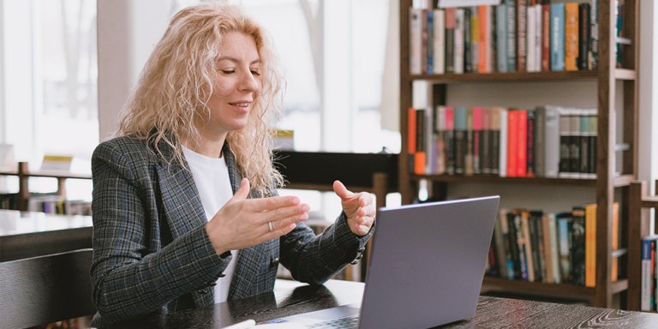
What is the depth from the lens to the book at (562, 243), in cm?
250.2
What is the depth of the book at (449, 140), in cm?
270.1
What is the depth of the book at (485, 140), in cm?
262.5
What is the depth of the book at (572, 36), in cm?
241.0
